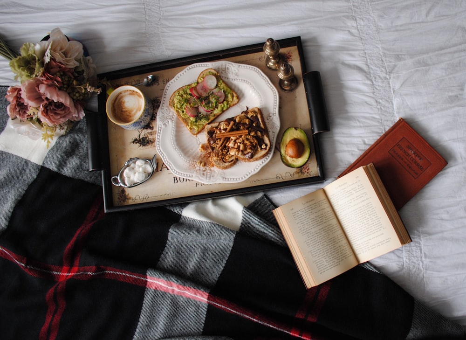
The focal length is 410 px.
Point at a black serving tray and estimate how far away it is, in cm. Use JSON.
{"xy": [183, 189], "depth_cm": 85.3}
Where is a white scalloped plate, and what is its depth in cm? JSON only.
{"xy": [190, 144], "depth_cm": 85.8}
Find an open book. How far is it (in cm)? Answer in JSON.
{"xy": [341, 225], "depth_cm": 80.9}
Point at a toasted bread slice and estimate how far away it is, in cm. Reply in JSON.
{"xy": [202, 101], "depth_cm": 84.5}
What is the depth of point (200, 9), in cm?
91.3
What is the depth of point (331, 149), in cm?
84.1
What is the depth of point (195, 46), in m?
0.91
